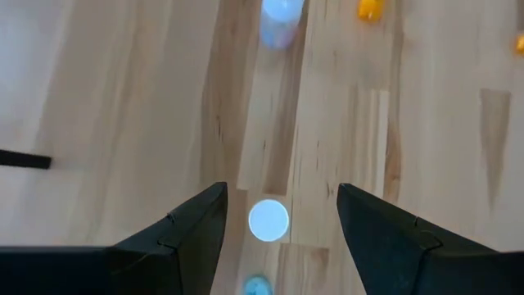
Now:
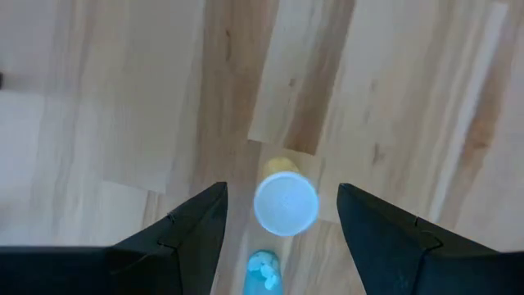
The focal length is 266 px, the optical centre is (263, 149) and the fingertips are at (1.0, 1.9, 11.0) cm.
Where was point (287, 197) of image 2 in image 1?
[271, 215]
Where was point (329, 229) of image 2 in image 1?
[304, 251]
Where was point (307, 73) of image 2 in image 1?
[273, 138]
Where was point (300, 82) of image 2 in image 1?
[270, 145]
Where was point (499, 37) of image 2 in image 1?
[388, 108]
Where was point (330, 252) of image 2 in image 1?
[308, 270]
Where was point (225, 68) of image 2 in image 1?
[217, 140]
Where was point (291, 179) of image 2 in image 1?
[272, 203]
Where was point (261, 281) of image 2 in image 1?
out of view
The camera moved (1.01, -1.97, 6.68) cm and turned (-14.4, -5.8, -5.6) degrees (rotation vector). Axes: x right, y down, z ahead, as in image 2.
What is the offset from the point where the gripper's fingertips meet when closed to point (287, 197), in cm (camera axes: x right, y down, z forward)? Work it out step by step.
Same point in image 1: (271, 215)
Lens distortion: small
With the camera's turn undone = (271, 215) rotated by (14.4, 5.8, 5.6) degrees = (294, 149)
Parallax in y = 149 − 197 = -48 px
Pixels from centre = 149 − 149 = 0 px
Depth = (focal length × move down − pixels from centre × move ahead) / parallax = (266 × (-1.97) − 0 × 6.68) / (-48) = (-524.02 − 0) / (-48) = -524.02 / (-48) = 10.9 cm
Right of the camera = (x − centre x) × depth / focal length = (287 − 263) × 10.9 / 266 = 1.0 cm
Down from the camera = (y − centre y) × depth / focal length = (197 − 149) × 10.9 / 266 = 2.0 cm
Offset = (right, down, depth) − fingertips = (1.0, 2.0, 10.9) − (1.0, 1.9, 11.0) = (0.0, 0.1, -0.1) cm
Between the fingers? yes
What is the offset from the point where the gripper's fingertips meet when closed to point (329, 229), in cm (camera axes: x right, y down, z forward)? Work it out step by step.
Same point in image 1: (304, 251)
Lens distortion: small
With the camera's turn undone = (304, 251) rotated by (14.4, 5.8, 5.6) degrees = (322, 185)
Parallax in y = 185 − 229 = -44 px
Pixels from centre = 185 − 149 = 36 px
Depth = (focal length × move down − pixels from centre × move ahead) / parallax = (266 × (-1.97) − 36 × 6.68) / (-44) = (-524.02 − 240.48) / (-44) = -764.5 / (-44) = 17.4 cm
Right of the camera = (x − centre x) × depth / focal length = (329 − 263) × 17.4 / 266 = 4.3 cm
Down from the camera = (y − centre y) × depth / focal length = (229 − 149) × 17.4 / 266 = 5.2 cm
Offset = (right, down, depth) − fingertips = (4.3, 5.2, 17.4) − (1.0, 1.9, 11.0) = (3.3, 3.3, 6.4) cm
Between the fingers? no
